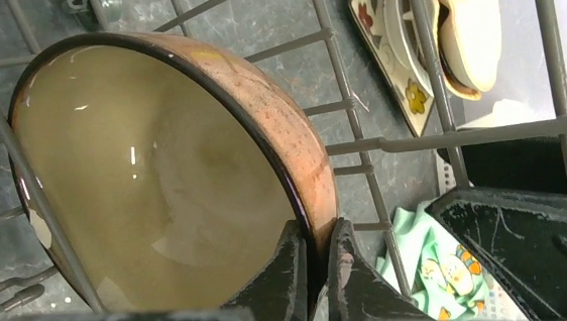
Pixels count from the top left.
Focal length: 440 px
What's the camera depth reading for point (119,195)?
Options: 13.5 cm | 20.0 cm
20.0 cm
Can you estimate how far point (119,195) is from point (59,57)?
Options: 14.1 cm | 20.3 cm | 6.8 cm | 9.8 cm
6.8 cm
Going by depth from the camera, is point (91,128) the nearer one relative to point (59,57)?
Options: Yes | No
No
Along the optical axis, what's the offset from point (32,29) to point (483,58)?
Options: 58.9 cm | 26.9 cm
26.9 cm
